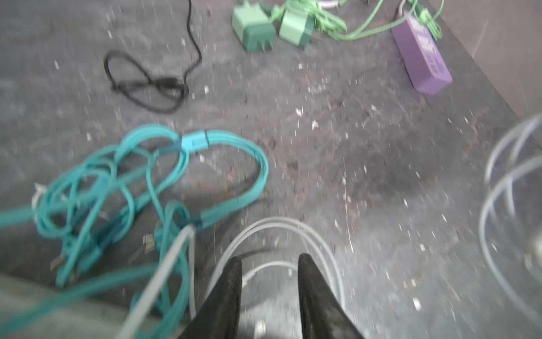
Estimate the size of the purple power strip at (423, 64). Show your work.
True size ≈ 14.1 cm
Endpoints: (403, 22), (437, 92)
Size in pixels = √((437 - 403)² + (92 - 22)²) = 78 px
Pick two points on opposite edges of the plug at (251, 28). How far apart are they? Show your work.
True size ≈ 4.6 cm
Endpoints: (237, 37), (268, 18)
Size in pixels = √((268 - 237)² + (37 - 18)²) = 36 px
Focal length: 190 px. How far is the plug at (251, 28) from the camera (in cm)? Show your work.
Distance = focal length · true size / size in pixels = 190 · 4.6 / 36 = 24.3 cm
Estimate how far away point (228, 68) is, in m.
0.232
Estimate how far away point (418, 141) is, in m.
0.282
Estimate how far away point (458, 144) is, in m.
0.307
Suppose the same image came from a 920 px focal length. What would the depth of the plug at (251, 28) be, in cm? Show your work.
Distance = focal length · true size / size in pixels = 920 · 4.6 / 36 = 117.6 cm
